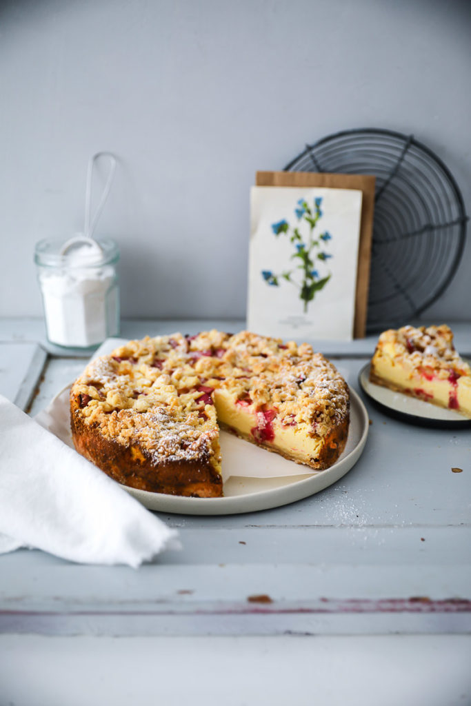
[INFO] d(the glass jar seen at column 78, row 289, the whole round cake seen at column 204, row 396): 21.5 centimeters
[INFO] d(the wooden board seen at column 365, row 223, the botanical print card seen at column 303, row 261): 8.0 centimeters
[INFO] depth reading for the white ceramic plate seen at column 247, row 459: 85.1 centimeters
[INFO] length of the glass jar: 12.1 centimeters
[INFO] the botanical print card measured length: 17.0 centimeters
